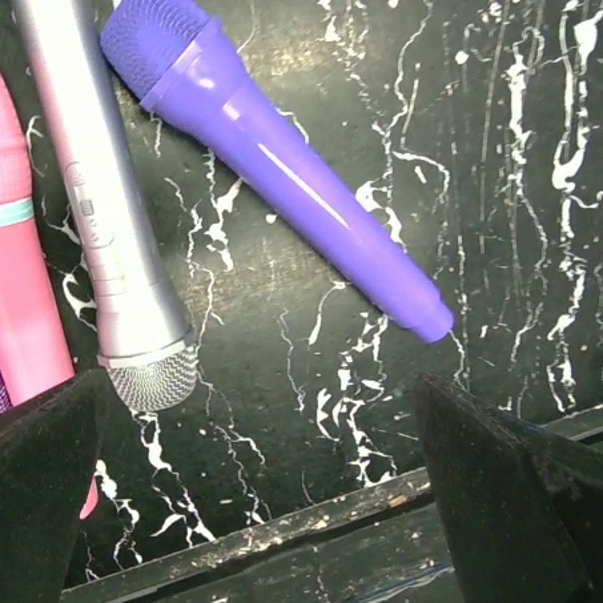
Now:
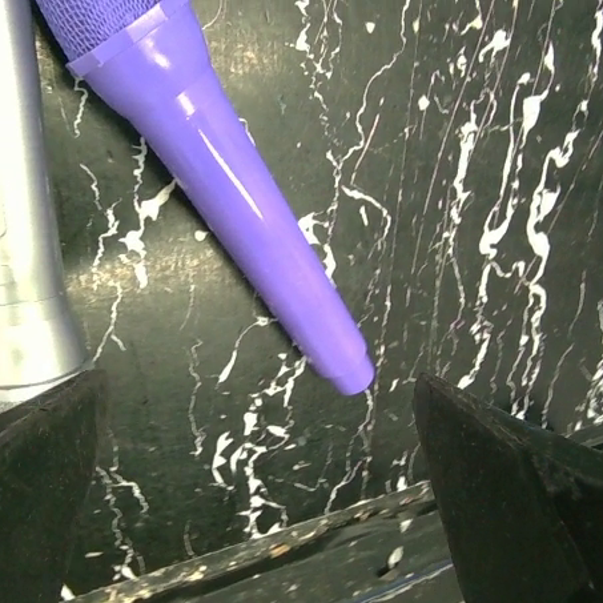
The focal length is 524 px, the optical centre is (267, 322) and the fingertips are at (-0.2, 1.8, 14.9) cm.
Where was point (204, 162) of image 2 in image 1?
[256, 157]
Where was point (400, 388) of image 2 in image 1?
[491, 333]
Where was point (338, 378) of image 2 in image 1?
[416, 327]
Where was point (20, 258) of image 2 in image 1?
[127, 256]
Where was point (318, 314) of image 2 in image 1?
[386, 273]
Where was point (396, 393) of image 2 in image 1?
[487, 339]
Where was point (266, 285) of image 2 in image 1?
[333, 254]
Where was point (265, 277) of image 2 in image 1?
[330, 247]
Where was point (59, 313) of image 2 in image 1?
[162, 296]
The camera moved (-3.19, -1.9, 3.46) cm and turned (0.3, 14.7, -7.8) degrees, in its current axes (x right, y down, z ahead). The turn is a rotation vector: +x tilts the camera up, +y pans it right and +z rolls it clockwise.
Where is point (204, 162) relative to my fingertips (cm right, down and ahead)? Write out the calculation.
Match in image 1: (256, 157)
Lens distortion: small
With the camera's turn undone = (256, 157) rotated by (-0.3, -14.7, 7.8) degrees = (142, 145)
Disparity in x = 142 - 204 = -62 px
Pixels from centre = 142 - 267 = -125 px
Depth = (focal length * move right - pixels from centre * move ahead) / disparity = (524 * (-3.19) - (-125) * 3.46) / (-62) = (-1671.56 - (-432.5)) / (-62) = -1239.06 / (-62) = 20.0 cm
Right of the camera = (x - centre x) * depth / focal length = (204 - 267) * 20.0 / 524 = -2.4 cm
Down from the camera = (y - centre y) * depth / focal length = (162 - 322) * 20.0 / 524 = -6.1 cm
From the fingertips = (right, down, depth) - fingertips = (-2.4, -6.1, 20.0) - (-0.2, 1.8, 14.9) = (-2.2, -7.9, 5.1) cm
Between the fingers? no
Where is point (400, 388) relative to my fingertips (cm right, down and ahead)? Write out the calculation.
Match in image 1: (491, 333)
Lens distortion: small
With the camera's turn undone = (491, 333) rotated by (-0.3, -14.7, 7.8) degrees = (342, 354)
Disparity in x = 342 - 400 = -58 px
Pixels from centre = 342 - 267 = 75 px
Depth = (focal length * move right - pixels from centre * move ahead) / disparity = (524 * (-3.19) - 75 * 3.46) / (-58) = (-1671.56 - 259.5) / (-58) = -1931.06 / (-58) = 33.3 cm
Right of the camera = (x - centre x) * depth / focal length = (400 - 267) * 33.3 / 524 = 8.5 cm
Down from the camera = (y - centre y) * depth / focal length = (388 - 322) * 33.3 / 524 = 4.2 cm
From the fingertips = (right, down, depth) - fingertips = (8.5, 4.2, 33.3) - (-0.2, 1.8, 14.9) = (8.7, 2.4, 18.4) cm
Between the fingers? no
